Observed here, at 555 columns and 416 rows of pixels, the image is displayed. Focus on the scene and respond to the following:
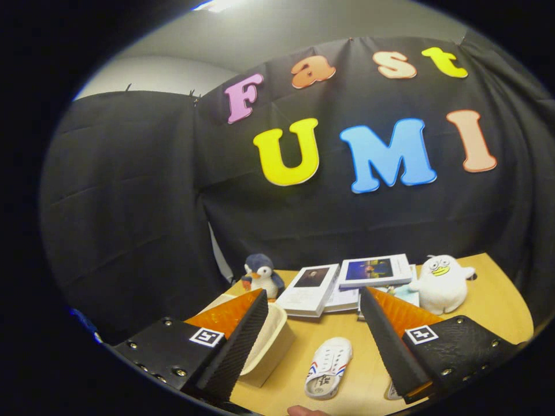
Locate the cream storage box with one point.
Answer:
(271, 341)

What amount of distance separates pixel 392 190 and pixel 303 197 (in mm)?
386

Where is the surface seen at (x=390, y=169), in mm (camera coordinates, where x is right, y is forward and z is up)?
(427, 624, 181)

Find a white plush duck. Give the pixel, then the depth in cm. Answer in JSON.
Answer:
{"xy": [440, 283], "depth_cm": 29.8}

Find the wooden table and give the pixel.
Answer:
(494, 300)

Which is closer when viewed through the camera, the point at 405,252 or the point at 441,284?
the point at 441,284

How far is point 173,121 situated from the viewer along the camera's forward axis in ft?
3.165

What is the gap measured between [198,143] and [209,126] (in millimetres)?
142

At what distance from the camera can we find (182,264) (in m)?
0.977

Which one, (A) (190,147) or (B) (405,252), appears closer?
(B) (405,252)

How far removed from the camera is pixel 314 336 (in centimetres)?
40.2

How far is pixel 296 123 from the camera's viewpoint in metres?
0.788

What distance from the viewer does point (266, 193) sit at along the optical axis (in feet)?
3.070

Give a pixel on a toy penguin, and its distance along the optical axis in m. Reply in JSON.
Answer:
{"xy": [261, 274], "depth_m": 0.611}

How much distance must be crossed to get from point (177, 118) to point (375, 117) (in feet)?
3.799

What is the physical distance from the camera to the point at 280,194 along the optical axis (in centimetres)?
89.9

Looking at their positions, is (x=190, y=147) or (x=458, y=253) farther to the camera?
(x=190, y=147)

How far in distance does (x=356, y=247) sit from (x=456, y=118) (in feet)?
2.628

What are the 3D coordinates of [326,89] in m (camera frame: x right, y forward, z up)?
(0.183, 0.678, 0.616)

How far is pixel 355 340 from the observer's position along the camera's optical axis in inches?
13.32

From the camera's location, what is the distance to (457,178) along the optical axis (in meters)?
0.482
